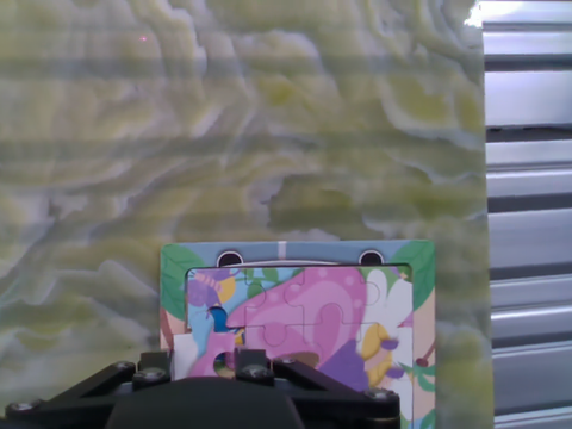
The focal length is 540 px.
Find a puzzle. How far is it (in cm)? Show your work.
Location: (337, 314)
Endpoints: (161, 332), (433, 332)
Apparent size = 433 - 161 = 272 px
Real size: about 14.6 cm
Distance from the camera = focal length * real size / apparent size = 540 * 14.6 / 272 = 29.0 cm
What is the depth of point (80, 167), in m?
0.267
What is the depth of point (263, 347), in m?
0.276
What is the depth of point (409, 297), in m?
0.289
